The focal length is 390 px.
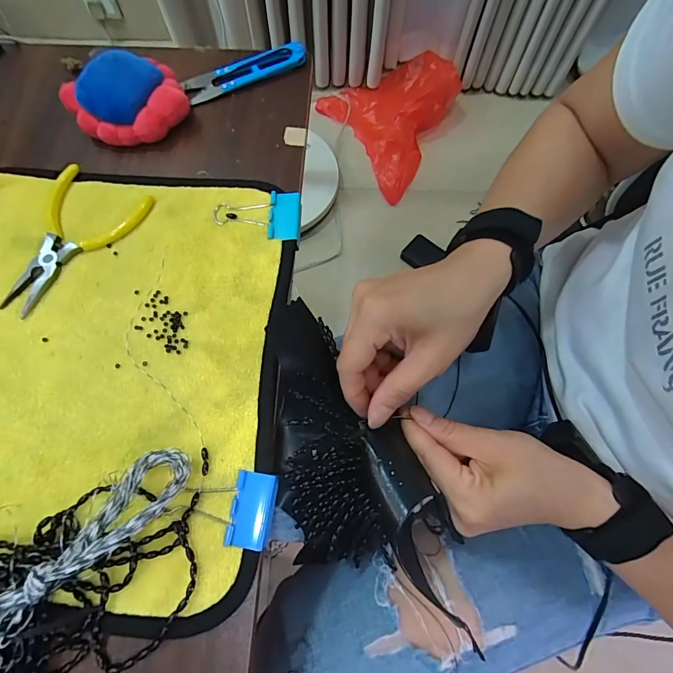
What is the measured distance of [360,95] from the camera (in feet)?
3.50

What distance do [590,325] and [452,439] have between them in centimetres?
16.4

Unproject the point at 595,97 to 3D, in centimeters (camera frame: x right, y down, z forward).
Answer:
(20.8, -19.1, 30.8)

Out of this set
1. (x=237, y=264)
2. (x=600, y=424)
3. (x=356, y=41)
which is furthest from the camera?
(x=356, y=41)

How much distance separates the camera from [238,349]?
251 mm

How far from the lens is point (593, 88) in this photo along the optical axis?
0.31 m

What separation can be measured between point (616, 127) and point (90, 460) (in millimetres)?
452

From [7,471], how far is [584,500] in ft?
1.13

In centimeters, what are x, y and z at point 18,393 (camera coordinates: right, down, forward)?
(-20.0, 3.6, 24.2)

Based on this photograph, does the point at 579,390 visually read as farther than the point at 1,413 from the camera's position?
Yes

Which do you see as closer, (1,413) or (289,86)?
(1,413)

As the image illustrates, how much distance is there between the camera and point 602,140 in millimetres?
318

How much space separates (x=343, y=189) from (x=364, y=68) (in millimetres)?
398

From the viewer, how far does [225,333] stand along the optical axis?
0.836 feet

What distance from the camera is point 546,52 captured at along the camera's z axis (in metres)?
0.97

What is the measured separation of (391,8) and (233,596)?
48.24 inches

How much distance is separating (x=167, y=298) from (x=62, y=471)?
0.12 meters

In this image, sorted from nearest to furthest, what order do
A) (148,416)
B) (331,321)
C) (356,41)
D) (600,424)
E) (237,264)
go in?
(148,416) → (237,264) → (600,424) → (331,321) → (356,41)

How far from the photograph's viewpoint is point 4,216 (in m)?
0.28

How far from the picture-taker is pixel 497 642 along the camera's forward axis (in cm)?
27.4

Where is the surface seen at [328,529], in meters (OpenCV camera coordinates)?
(-0.005, 0.123, 0.246)

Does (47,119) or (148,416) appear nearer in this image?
(148,416)

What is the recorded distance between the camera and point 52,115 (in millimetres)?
321
